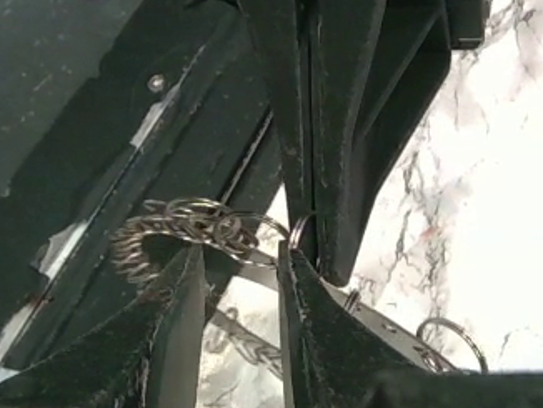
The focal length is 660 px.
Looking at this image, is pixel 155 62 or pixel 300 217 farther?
pixel 155 62

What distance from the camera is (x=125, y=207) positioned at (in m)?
0.391

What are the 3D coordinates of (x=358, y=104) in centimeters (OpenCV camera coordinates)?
(2.1, -2.4, 15.6)

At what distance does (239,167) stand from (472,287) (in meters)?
0.153

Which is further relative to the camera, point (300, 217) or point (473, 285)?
point (473, 285)

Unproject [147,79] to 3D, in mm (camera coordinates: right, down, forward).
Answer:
(-83, -84, 437)

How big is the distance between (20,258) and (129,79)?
0.458 ft

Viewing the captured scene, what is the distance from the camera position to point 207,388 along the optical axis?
1.111 ft

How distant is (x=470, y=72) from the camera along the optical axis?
0.430 m

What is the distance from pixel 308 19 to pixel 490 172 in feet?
0.881

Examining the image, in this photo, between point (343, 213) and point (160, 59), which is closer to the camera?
point (343, 213)

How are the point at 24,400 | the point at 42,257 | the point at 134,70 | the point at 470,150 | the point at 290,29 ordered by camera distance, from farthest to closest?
the point at 134,70, the point at 470,150, the point at 42,257, the point at 290,29, the point at 24,400

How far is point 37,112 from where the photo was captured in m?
0.427

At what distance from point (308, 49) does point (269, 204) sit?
236 mm

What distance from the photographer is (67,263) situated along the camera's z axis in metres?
0.375

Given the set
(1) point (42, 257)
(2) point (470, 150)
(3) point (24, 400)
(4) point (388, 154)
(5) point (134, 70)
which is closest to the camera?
(3) point (24, 400)

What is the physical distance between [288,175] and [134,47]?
1.043 feet

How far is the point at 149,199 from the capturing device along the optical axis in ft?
1.292

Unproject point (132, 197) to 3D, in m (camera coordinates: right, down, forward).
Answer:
(-0.084, -0.004, 0.394)

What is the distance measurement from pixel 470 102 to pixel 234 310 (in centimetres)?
20.2

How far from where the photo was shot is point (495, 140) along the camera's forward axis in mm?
403

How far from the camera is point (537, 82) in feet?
1.388

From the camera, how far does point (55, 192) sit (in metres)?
0.397
